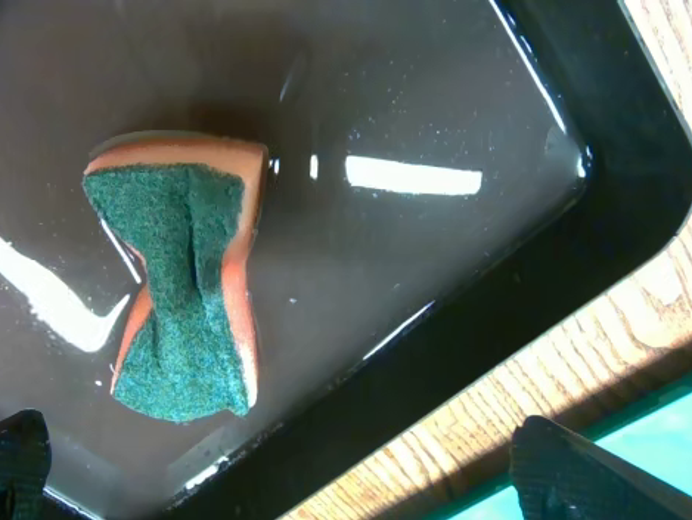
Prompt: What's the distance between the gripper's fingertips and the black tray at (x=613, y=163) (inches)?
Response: My estimate: 5.5 in.

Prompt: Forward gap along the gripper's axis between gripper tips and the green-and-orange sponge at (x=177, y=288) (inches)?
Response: The green-and-orange sponge at (x=177, y=288) is 2.2 in ahead.

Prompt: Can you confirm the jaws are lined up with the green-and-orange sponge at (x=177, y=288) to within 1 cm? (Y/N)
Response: N

